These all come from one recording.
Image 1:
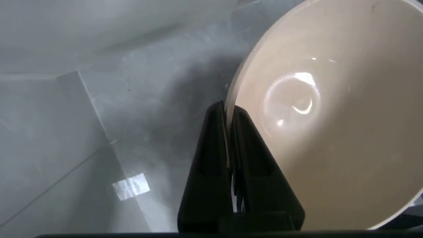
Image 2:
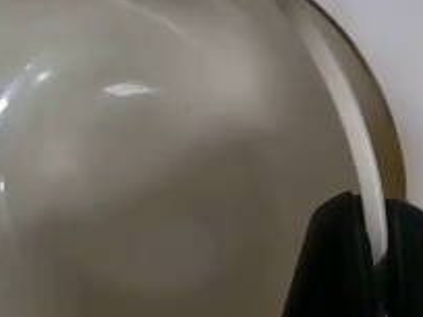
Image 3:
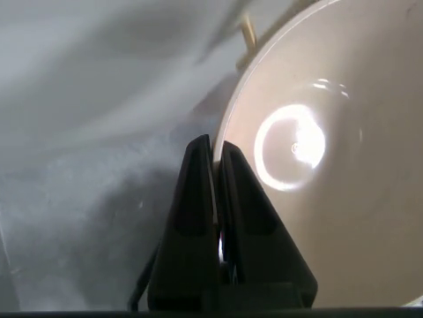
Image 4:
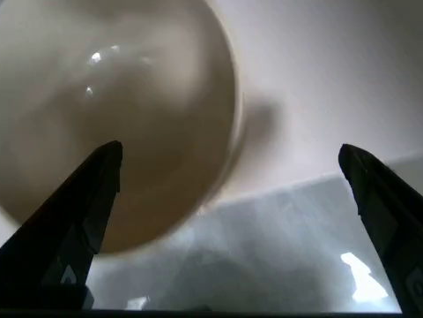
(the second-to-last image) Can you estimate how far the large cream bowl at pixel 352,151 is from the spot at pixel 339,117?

About 2.4 cm.

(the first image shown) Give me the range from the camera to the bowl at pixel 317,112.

About 18.6 cm.

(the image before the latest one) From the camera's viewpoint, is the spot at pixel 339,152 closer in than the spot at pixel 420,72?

no

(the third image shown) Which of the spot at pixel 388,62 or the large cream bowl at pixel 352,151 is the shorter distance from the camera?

Looks like the spot at pixel 388,62.

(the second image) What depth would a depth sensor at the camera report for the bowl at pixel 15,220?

That's 20.0 cm.

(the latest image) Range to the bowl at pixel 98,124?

Approximately 21.7 cm.

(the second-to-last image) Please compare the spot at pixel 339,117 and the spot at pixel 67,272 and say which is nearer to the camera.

The spot at pixel 339,117 is closest.

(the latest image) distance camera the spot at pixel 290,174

Around 19.4 cm.

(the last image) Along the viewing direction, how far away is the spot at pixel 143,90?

The depth is 21.4 cm.

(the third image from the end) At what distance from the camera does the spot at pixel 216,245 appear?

18.5 cm from the camera.

